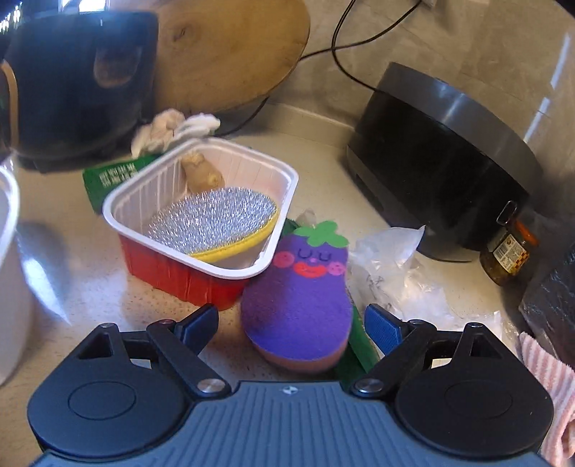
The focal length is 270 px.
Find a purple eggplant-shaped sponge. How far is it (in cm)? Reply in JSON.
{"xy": [298, 298], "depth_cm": 15.6}
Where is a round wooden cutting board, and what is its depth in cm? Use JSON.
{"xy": [230, 47], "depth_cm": 31.8}
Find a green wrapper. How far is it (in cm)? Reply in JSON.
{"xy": [356, 345], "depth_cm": 17.4}
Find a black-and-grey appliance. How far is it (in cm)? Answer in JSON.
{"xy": [446, 165], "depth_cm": 30.0}
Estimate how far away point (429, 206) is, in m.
0.33
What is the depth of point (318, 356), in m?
0.14
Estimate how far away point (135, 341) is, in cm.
7.4
